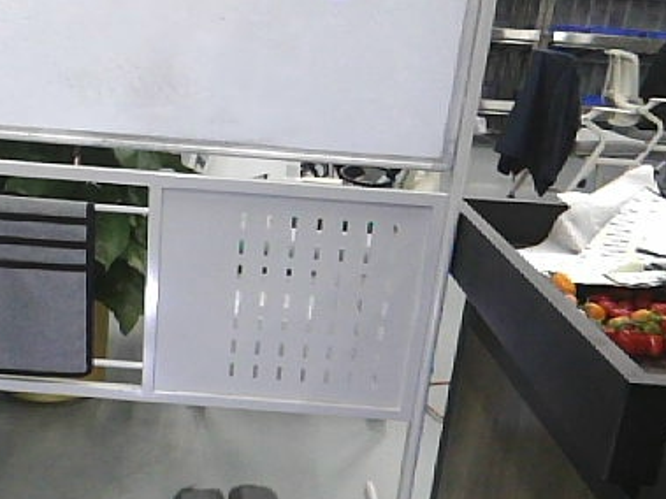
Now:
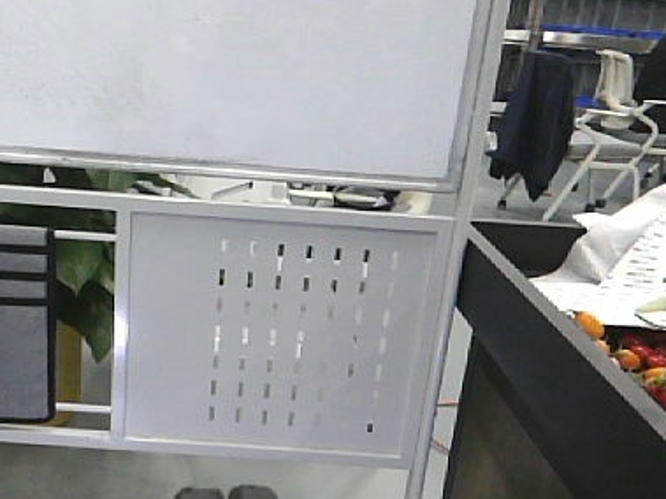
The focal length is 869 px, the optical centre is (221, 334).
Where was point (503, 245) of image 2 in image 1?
[492, 218]
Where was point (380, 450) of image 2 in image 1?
[382, 404]
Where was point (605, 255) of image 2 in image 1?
[585, 229]
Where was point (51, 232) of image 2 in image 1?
[92, 206]
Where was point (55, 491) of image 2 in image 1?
[85, 453]
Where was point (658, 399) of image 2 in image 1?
[615, 340]
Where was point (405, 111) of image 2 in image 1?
[405, 98]
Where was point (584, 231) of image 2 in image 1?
[566, 207]
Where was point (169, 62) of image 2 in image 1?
[197, 54]
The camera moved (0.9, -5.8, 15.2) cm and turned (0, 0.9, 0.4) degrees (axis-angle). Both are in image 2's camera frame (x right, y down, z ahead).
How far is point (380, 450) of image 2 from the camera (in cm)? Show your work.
In image 1: (382, 404)
Lens distortion: small
With the camera's turn undone = (382, 404) rotated by (0, -0.9, -0.4) degrees = (368, 403)
Parallax in y = 403 - 450 = -47 px
Pixels from centre = 403 - 334 = 69 px
Depth = (focal length * move down - pixels from centre * move ahead) / parallax = (869 * (-5.8) - 69 * 15.2) / (-47) = (-5040.2 - 1048.8) / (-47) = -6089 / (-47) = 129.6 cm
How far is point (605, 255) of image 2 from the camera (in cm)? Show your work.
In image 1: (585, 229)
Lens distortion: small
With the camera's turn undone = (585, 229) rotated by (0, -0.9, -0.4) degrees = (568, 227)
Parallax in x = 568 - 605 = -37 px
Pixels from centre = 568 - 221 = 347 px
Depth = (focal length * move right - pixels from centre * move ahead) / parallax = (869 * 0.9 - 347 * 15.2) / (-37) = (782.1 - 5274.4) / (-37) = -4492.3 / (-37) = 121.4 cm
